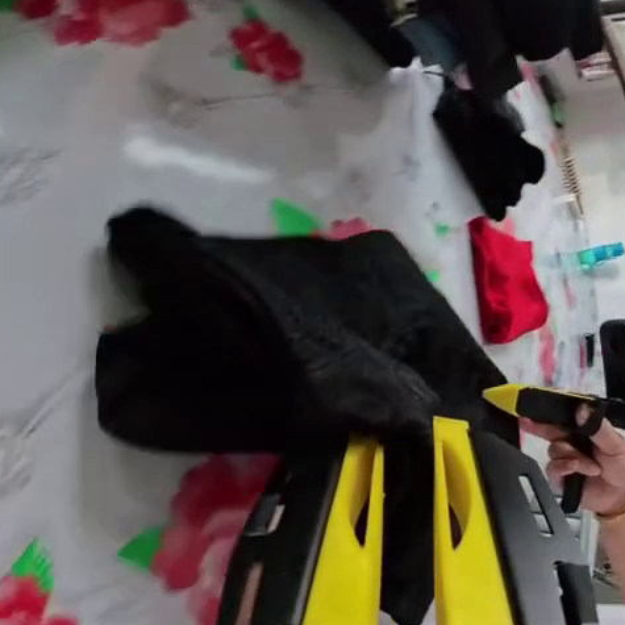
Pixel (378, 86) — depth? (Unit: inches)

16.5 in

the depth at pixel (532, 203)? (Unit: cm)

90.2 cm

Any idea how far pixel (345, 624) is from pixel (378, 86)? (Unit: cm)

50.0 cm

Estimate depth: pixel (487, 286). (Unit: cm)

49.5 cm

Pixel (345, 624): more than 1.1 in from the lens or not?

yep

